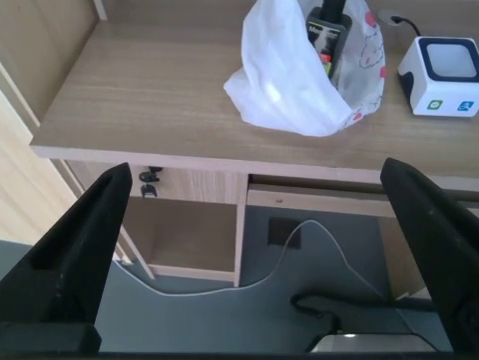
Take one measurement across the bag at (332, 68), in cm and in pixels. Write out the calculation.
Real size ≈ 21.6 cm
Endpoints: (241, 68), (385, 68)
Size in the image = 385 - 241 = 144 px
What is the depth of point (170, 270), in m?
0.970
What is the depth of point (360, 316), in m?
0.980
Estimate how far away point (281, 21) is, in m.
0.420
